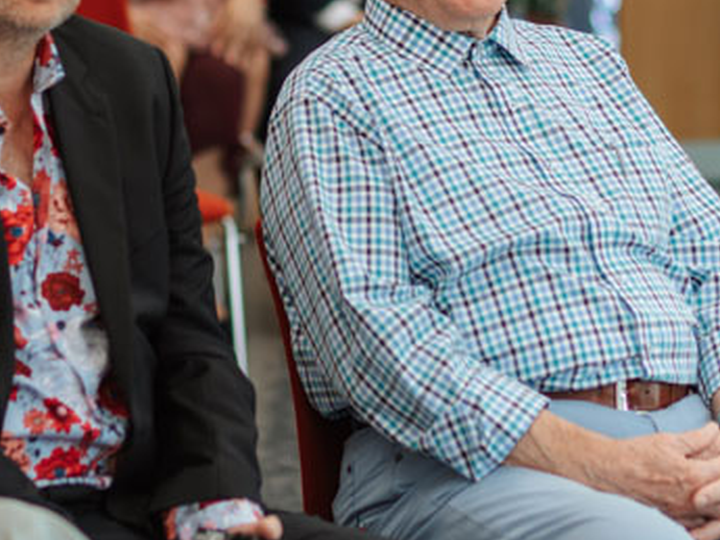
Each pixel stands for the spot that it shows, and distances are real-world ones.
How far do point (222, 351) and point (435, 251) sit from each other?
11.1 inches

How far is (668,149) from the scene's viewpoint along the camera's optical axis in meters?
2.97

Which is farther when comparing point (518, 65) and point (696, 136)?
point (696, 136)

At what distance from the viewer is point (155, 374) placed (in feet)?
8.36

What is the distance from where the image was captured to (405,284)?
2681 millimetres

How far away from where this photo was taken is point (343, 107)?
2.74 metres

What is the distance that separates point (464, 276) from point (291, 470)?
2.02 meters

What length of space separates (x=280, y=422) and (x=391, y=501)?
2464 millimetres

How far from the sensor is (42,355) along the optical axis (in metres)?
2.46

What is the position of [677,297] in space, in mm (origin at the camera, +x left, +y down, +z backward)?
(-376, 32, -2809)

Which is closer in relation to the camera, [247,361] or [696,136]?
[247,361]

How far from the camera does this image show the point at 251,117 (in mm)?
6278

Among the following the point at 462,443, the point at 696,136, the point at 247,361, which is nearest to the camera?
the point at 462,443

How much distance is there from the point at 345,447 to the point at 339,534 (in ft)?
1.24

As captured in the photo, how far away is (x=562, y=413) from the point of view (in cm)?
267

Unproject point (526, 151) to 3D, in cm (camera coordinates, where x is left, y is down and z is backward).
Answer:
(-20, -14, -280)

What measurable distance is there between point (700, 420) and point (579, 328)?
189 mm

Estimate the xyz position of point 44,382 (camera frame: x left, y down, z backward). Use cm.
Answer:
(33, 12, -245)

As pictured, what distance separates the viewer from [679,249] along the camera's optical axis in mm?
2905

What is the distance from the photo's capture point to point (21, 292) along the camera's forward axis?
2.45 m

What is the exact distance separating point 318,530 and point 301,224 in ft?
1.35

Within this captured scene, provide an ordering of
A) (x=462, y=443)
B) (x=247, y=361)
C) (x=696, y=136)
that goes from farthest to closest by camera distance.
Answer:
(x=696, y=136) → (x=247, y=361) → (x=462, y=443)
